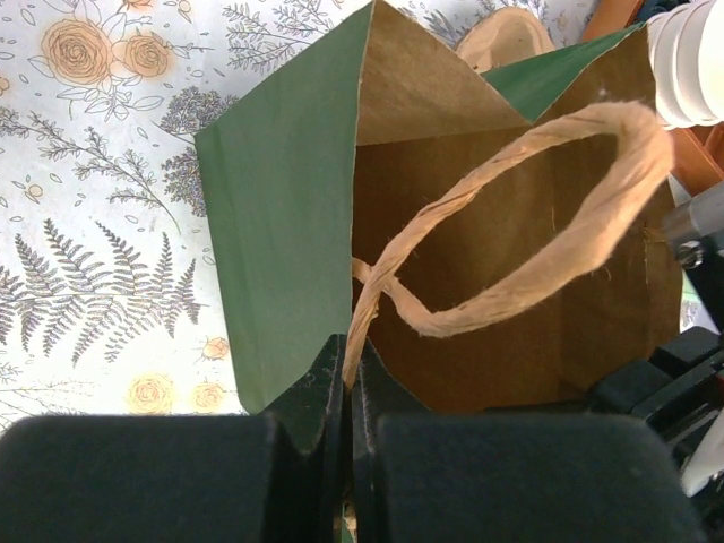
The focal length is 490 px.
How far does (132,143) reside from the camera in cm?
33.1

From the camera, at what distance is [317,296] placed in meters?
0.160

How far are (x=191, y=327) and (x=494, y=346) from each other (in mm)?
232

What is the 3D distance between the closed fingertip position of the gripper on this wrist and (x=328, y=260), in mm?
25

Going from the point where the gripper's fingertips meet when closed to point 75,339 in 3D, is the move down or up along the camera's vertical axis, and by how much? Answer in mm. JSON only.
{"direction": "down", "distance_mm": 27}

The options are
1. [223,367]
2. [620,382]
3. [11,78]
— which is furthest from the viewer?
[223,367]

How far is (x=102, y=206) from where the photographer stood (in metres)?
0.327

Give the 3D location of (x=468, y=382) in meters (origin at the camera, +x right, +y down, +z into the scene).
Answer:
(0.052, 0.055, 0.237)

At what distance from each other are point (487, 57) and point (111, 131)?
30.7 cm

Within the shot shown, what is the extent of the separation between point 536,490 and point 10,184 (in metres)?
0.366

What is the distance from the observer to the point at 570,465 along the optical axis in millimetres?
32

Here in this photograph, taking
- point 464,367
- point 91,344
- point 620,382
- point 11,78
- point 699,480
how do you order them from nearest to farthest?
point 699,480 → point 620,382 → point 464,367 → point 11,78 → point 91,344

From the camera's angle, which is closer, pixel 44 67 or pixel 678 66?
pixel 44 67

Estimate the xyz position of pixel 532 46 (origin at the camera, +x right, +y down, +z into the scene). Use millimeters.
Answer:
(140, -185, 401)

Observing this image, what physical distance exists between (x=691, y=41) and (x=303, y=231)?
32.6 centimetres

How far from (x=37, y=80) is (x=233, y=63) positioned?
0.125 m

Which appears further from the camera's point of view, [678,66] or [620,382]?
[678,66]

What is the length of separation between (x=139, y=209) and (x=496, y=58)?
1.051ft

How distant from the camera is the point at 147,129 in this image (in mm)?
333

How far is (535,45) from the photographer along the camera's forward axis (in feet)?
1.313

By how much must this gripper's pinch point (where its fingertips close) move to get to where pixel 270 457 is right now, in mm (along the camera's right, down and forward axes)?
(-4, -7, -113)

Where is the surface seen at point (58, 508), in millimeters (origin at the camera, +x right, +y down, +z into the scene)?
(-19, 15, 30)

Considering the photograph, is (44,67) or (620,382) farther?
(44,67)

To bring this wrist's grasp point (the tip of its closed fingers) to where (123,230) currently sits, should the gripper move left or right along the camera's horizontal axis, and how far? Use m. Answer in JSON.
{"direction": "left", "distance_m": 0.162}

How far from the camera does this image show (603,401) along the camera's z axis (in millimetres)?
135

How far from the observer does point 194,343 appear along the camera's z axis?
36.6cm

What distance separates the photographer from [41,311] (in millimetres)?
320
